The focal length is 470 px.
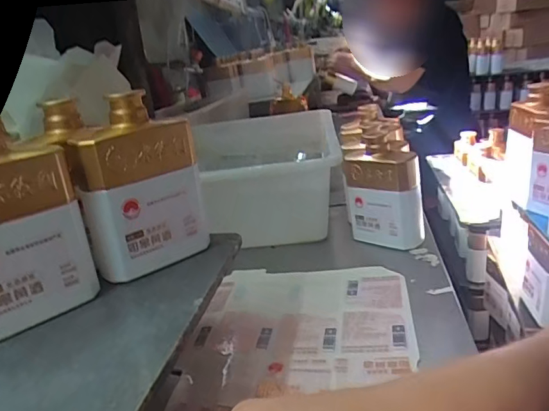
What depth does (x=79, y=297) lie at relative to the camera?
0.399m

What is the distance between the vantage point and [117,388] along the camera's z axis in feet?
0.973

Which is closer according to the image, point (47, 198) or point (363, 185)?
point (47, 198)

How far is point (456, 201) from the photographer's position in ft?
4.040

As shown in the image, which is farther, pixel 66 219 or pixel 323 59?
pixel 323 59

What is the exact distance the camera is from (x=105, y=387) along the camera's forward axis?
0.300 meters

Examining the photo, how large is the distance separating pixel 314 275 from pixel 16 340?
0.387m

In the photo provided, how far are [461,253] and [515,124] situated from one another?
0.660 m

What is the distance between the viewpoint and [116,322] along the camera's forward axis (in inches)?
14.59

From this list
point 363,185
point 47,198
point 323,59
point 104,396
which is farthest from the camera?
point 323,59

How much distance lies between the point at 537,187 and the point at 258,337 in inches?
17.83

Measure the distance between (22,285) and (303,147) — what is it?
80.5cm

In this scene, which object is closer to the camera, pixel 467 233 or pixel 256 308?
pixel 256 308

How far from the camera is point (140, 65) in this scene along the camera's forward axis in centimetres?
100.5

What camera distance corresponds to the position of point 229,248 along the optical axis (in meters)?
0.487

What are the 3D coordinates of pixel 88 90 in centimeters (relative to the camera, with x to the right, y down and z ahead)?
(-32.6, -20.2, 82.2)

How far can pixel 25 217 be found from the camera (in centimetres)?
35.9

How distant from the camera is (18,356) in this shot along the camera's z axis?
1.118ft

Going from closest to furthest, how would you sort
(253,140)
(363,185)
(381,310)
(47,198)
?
1. (47,198)
2. (381,310)
3. (363,185)
4. (253,140)

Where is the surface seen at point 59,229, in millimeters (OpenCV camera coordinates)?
(-174, 19, 379)

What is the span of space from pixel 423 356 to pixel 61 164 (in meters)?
0.381

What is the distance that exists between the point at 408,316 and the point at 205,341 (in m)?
0.235

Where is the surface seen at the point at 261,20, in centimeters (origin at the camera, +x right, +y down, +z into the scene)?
(-6.1, -91.0, 229.6)
